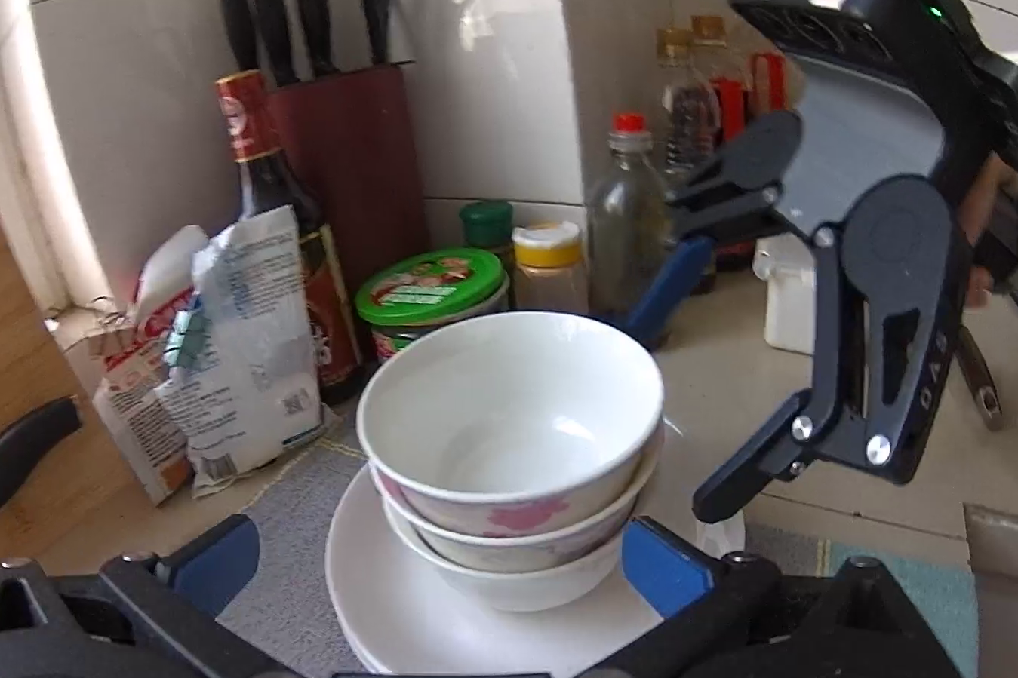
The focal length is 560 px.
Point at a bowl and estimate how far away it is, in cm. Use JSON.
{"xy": [507, 423], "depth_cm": 23.5}
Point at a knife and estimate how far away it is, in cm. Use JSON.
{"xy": [268, 1], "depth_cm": 35.5}
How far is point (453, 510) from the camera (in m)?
0.16
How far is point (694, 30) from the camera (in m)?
0.41
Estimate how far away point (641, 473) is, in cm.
17.1
